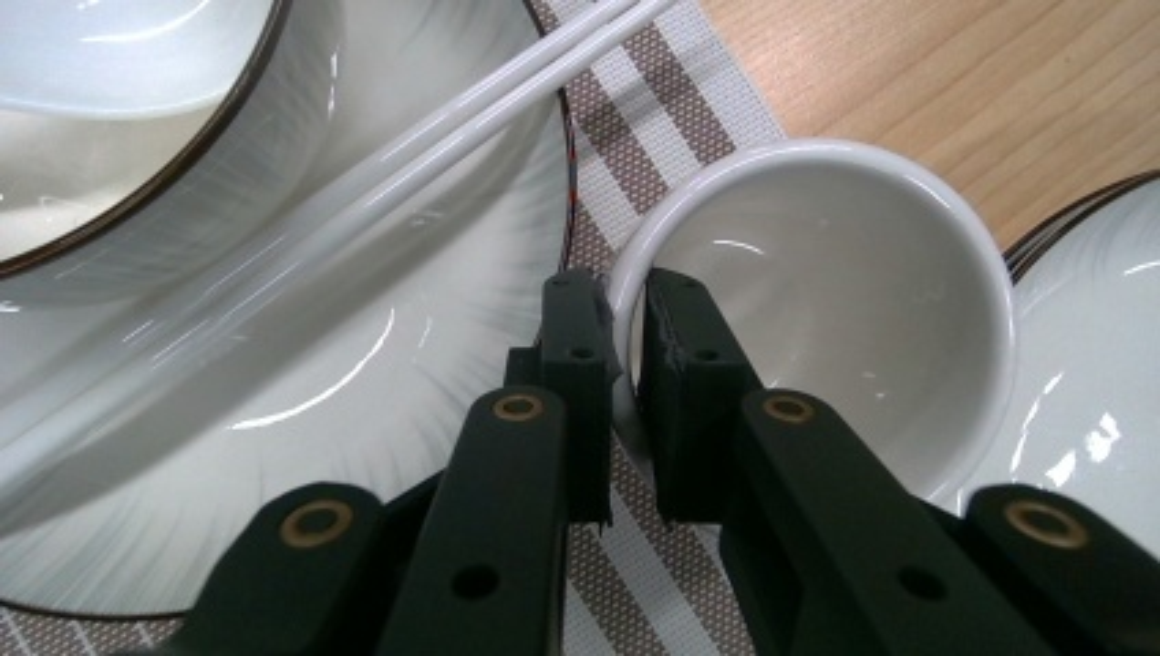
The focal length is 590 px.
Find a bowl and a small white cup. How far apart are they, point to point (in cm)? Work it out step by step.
Bowl: pixel (154, 189), depth ~ 8.4 cm
Small white cup: pixel (838, 252), depth ~ 12.3 cm
Gap across the image ~ 11.5 cm
Depth gap = 12.3 - 8.4 = 3.9 cm
Straight-line distance = sqrt(gap across the image**2 + depth gap**2) = sqrt(11.5**2 + 3.9**2) = 12.1 cm
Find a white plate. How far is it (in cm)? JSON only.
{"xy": [332, 403], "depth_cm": 14.6}
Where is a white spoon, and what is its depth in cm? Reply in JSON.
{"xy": [102, 58], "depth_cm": 12.2}
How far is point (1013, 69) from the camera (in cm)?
17.0
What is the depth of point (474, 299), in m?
0.147
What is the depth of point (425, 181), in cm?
12.5
